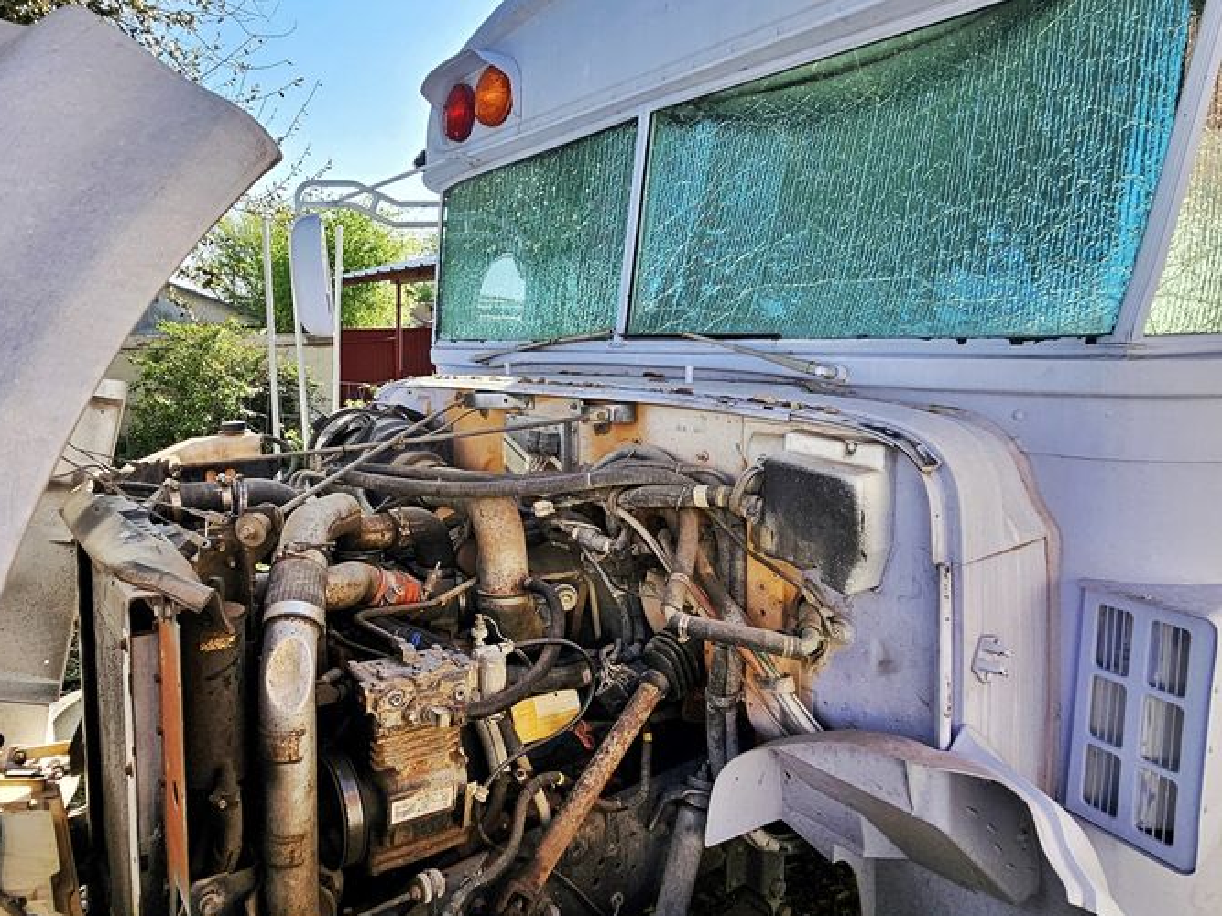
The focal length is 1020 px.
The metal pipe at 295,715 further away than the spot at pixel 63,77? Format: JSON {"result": true}
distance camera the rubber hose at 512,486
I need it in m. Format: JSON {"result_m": 1.33}
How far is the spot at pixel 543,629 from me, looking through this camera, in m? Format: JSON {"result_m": 1.46}
